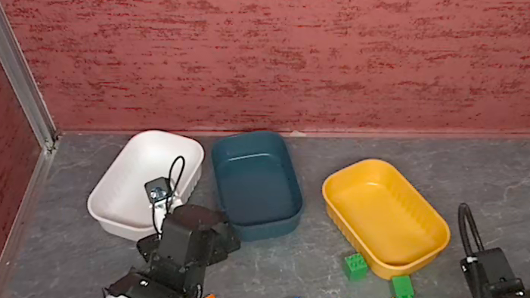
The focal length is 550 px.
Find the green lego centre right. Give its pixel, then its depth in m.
(403, 285), 0.969 m
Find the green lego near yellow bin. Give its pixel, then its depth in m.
(357, 268), 0.985 m
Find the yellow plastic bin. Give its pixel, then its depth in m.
(384, 217), 1.108 m
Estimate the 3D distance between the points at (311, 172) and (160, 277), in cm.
56.6
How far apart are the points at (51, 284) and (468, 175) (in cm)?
86.1
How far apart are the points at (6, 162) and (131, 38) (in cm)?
36.4
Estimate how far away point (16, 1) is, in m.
1.020
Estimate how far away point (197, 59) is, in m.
1.107
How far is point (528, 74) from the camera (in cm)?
113.7
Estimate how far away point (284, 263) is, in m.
1.032
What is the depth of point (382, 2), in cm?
100.4
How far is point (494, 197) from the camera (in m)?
1.136
